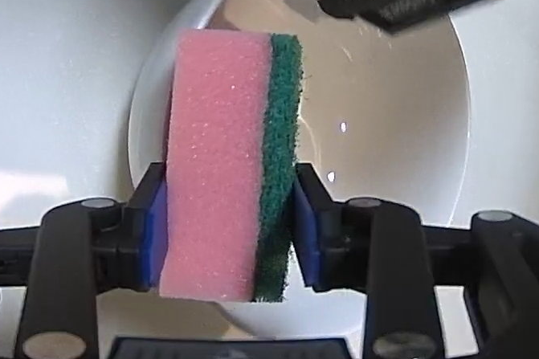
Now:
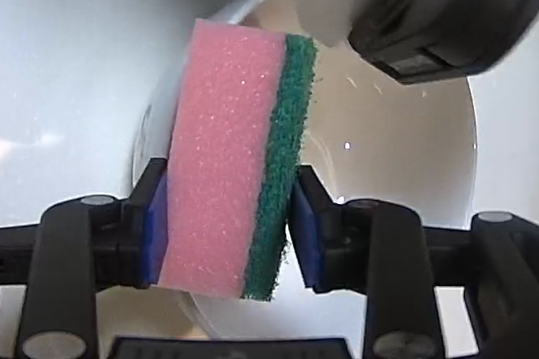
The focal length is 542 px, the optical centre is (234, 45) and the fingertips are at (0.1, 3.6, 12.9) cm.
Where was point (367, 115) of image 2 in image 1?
[360, 89]
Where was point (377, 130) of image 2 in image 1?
[372, 105]
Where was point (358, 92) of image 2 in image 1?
[350, 61]
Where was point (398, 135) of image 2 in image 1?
[392, 108]
